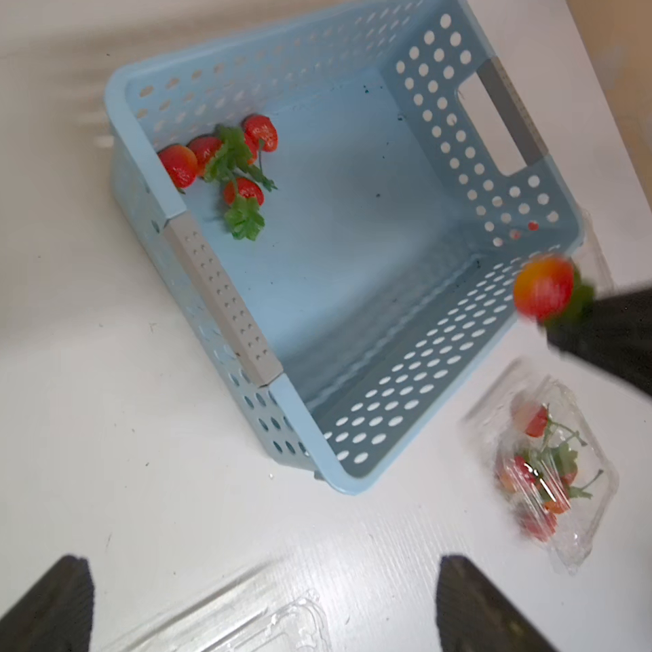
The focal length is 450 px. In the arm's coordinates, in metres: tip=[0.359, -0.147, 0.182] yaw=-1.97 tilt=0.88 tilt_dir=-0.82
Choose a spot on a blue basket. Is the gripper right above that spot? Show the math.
Blue basket: pixel (346, 315)
Going straight down, the gripper lands at: (121, 517)
Offset right in the picture ~ 0.145 m
Offset up in the picture ~ 0.122 m
Picture right, in the arm's axes = (cos(yaw), sin(yaw)) = (cos(-1.97), sin(-1.97)) = (-0.389, -0.921)
Picture up, in the arm's axes = (-sin(yaw), cos(yaw)) = (0.921, -0.389)
Move = offset right * picture right + offset up * picture up = 0.145 * (-0.389, -0.921) + 0.122 * (0.921, -0.389) = (0.056, -0.181) m
Goal = tip + move = (0.359, -0.147) + (0.056, -0.181) = (0.415, -0.328) m
Distance to move = sqrt(0.056**2 + (-0.181)**2) = 0.189 m
Lined up (within 0.02 m)? 0.189 >= 0.02, so no
